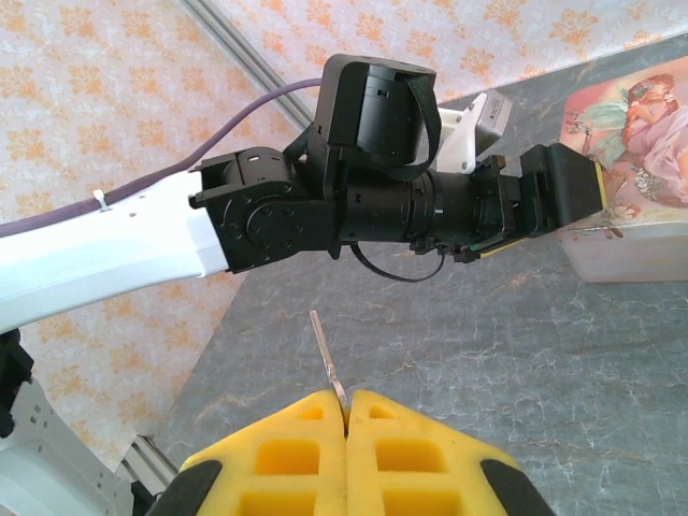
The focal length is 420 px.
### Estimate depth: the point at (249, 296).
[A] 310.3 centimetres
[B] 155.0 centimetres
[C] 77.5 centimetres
C

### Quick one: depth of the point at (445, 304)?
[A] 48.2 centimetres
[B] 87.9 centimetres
A

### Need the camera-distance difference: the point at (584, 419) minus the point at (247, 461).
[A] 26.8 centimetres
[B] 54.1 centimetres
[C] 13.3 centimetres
A

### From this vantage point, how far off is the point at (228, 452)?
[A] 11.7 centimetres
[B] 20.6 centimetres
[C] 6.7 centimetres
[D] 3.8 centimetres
C

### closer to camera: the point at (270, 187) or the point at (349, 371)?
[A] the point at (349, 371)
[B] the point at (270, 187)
B

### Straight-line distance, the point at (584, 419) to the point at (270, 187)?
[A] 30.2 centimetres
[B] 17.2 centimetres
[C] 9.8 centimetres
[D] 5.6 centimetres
A

